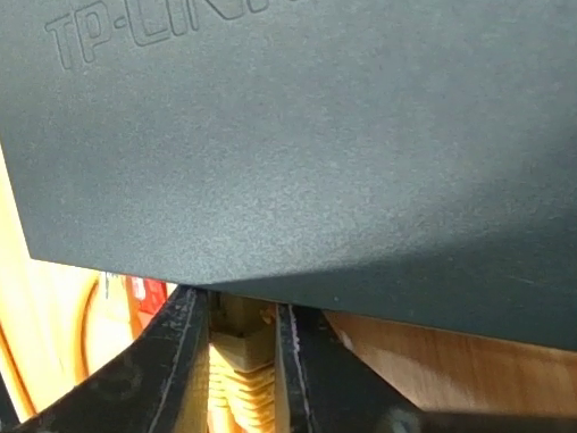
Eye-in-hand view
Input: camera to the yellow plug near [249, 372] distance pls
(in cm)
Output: Roughly 14.1cm
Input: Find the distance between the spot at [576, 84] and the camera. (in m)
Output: Roughly 0.073m
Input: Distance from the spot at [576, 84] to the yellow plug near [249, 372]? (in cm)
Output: Roughly 8.7cm
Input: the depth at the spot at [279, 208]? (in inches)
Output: Roughly 4.4in
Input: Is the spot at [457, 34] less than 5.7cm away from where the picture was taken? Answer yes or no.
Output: No
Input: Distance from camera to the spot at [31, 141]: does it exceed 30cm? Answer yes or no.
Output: No
